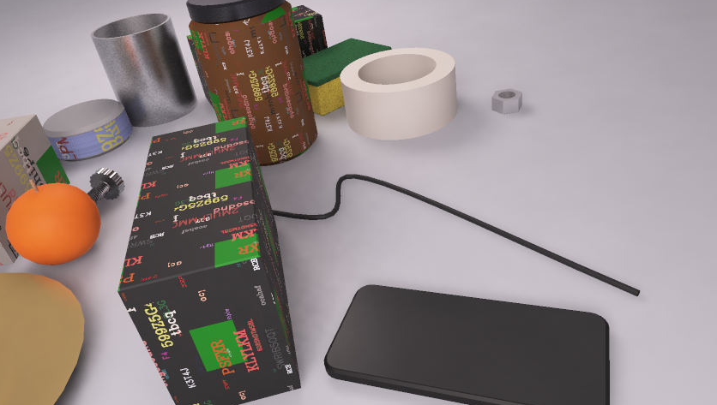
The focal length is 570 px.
Can you tell if the can at 87,129 is closer to the camera than the jar at 256,70?
no
From the camera's point of view, how much farther is the mug at 146,68 than point 630,105?
3.5 inches
Distance of point 515,88 from the lens?
23.2 inches
Ranking point 248,385 and the nut at 507,101 by distance from the camera, which comes out farther?
the nut at 507,101
Find the distance between point 157,105 and the camera.
25.0 inches
Tell me the distance from the camera to point 224,356.
11.4 inches
I want to know how far point 307,212 is from the camera.
17.9 inches
how far apart the nut at 507,101 and the mug at 146,68
14.8 inches
